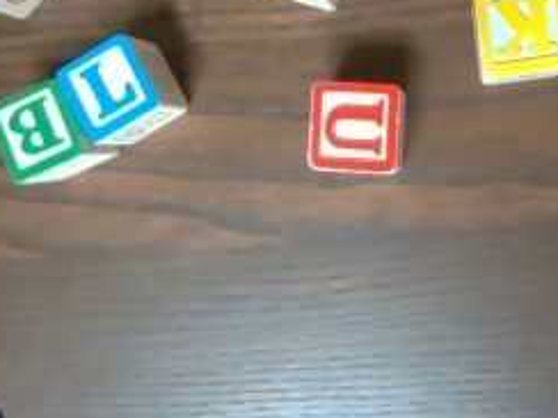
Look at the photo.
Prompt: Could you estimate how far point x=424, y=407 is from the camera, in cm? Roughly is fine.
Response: ~28 cm

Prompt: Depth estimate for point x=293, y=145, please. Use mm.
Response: ~286 mm

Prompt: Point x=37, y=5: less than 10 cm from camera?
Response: no

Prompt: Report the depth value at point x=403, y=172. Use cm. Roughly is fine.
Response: ~28 cm

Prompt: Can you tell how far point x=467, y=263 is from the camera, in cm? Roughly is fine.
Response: ~27 cm

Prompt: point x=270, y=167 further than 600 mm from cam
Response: no

